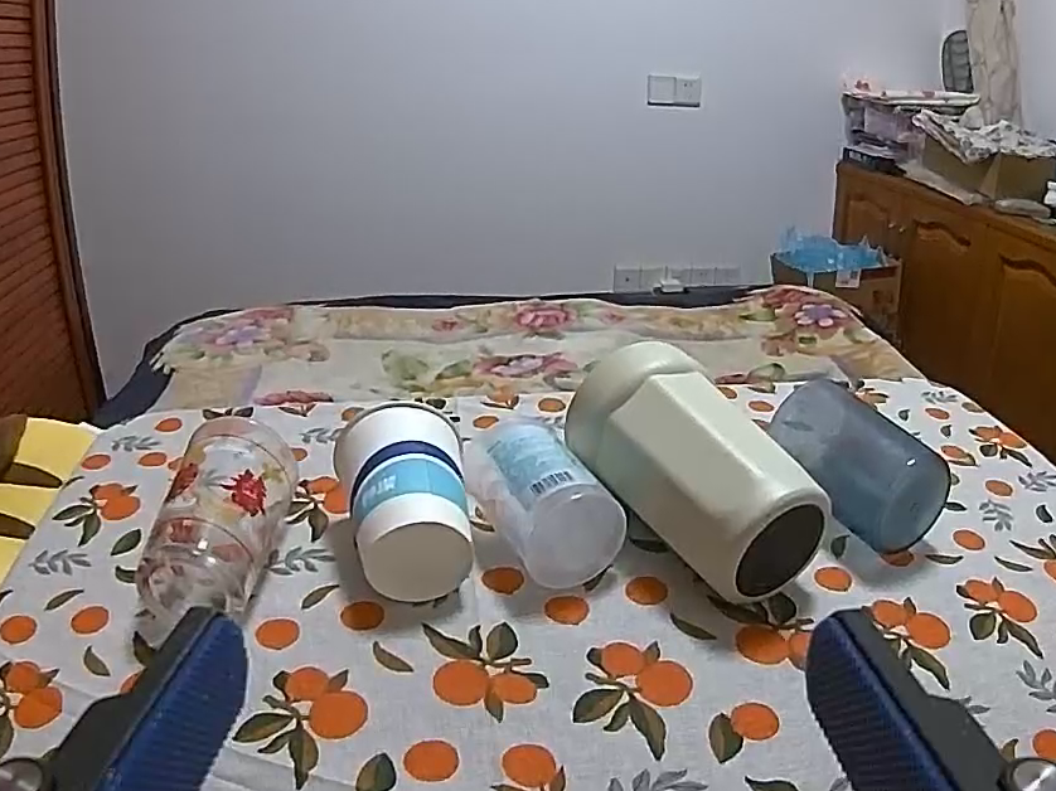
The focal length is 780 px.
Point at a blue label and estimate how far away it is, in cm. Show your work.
Location: (412, 475)
Edge pixels: (353, 495), (460, 479)
Apparent span = √((460 - 353)² + (495 - 479)²) = 108 px
Physical span ≈ 5.2 cm
Distance = focal length · physical span / apparent span = 780 · 5.2 / 108 = 37.6 cm
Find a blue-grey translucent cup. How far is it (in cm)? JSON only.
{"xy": [889, 486], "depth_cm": 37.5}
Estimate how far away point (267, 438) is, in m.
0.39
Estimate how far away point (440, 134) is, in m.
2.19
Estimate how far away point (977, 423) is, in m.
0.54
